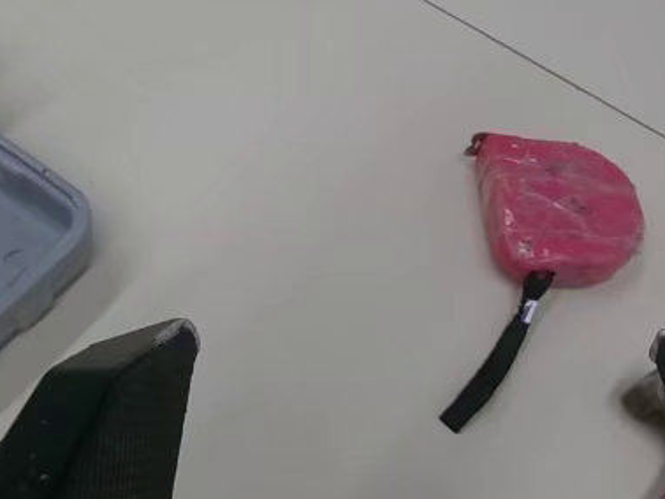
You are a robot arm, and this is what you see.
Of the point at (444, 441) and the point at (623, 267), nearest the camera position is the point at (444, 441).
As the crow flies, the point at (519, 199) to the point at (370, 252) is 0.056m.
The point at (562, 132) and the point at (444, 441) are 0.152m apart.
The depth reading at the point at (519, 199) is 0.241m.
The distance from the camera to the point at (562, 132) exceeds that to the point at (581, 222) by 0.050m.
